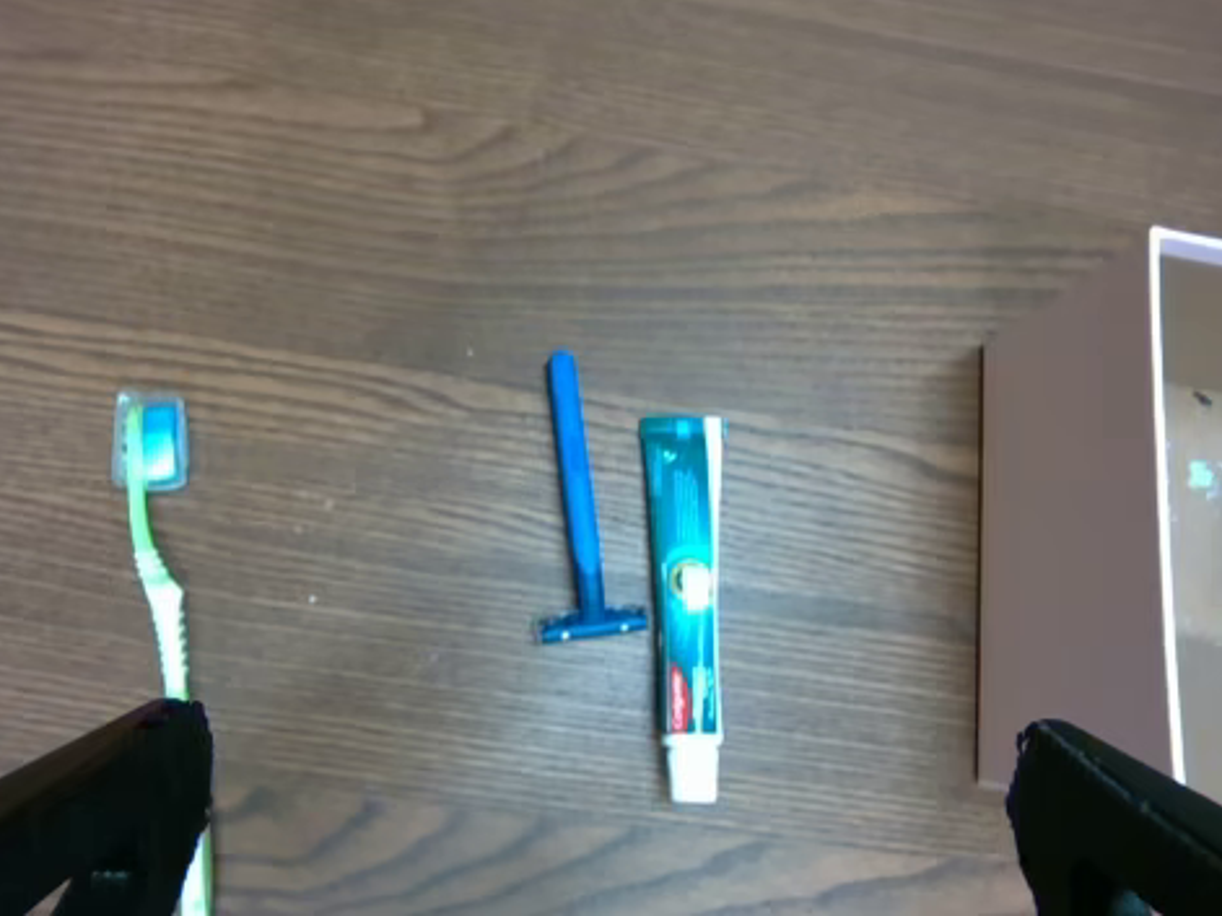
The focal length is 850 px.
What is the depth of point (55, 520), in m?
0.305
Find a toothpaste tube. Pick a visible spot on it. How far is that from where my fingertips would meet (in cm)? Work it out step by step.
Where the fingertips would meet: at (599, 749), depth ~ 9.5 cm
Toothpaste tube: at (683, 439), depth ~ 33.6 cm
Forward = object depth - fingertip depth = 33.6 - 9.5 = 24.1 cm
Right of the fingertips ~ 3.1 cm
Down from the fingertips ~ -3.8 cm
Straight-line distance = sqrt(forward**2 + right**2 + down**2) = sqrt(24.1**2 + 3.1**2 + (-3.8)**2) = 24.6 cm
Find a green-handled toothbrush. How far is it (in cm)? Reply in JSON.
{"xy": [164, 592], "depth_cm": 29.7}
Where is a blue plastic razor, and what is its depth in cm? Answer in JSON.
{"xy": [595, 618], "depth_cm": 31.1}
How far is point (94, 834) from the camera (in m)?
0.075
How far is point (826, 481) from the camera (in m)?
0.347
